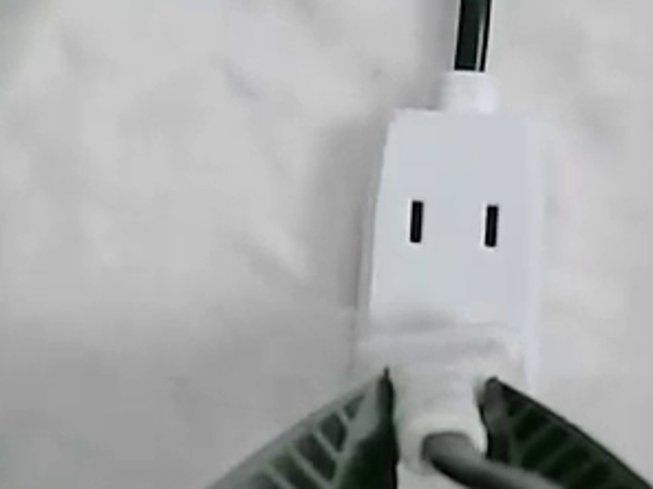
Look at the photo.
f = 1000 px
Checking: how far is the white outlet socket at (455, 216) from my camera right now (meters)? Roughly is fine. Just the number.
0.17
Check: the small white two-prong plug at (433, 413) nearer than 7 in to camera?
Yes
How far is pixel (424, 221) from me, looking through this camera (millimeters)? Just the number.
166
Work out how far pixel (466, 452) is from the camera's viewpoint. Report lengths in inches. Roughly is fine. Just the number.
5
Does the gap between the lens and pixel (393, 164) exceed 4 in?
Yes
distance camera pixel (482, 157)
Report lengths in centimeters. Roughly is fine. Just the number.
17
